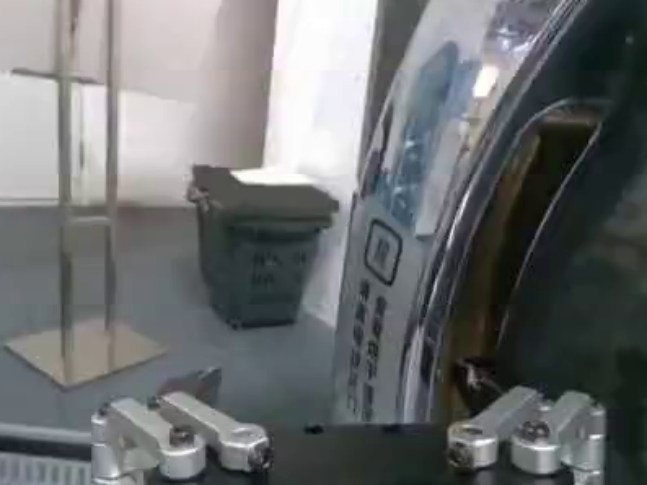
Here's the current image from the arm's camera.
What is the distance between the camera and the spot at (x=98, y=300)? about 1.81m
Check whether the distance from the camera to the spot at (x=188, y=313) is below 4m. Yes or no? yes
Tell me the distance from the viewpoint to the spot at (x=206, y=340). about 1.61m
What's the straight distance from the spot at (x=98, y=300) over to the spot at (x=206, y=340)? about 0.46m
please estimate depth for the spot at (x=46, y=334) about 1.48m
